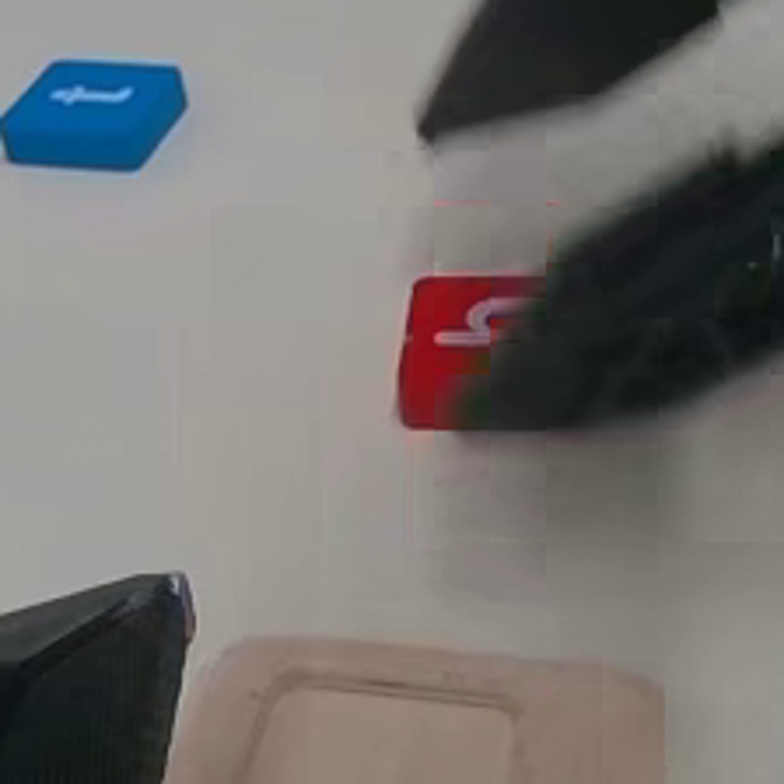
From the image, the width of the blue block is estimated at 3.5 cm.
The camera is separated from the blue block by 29.0 cm.
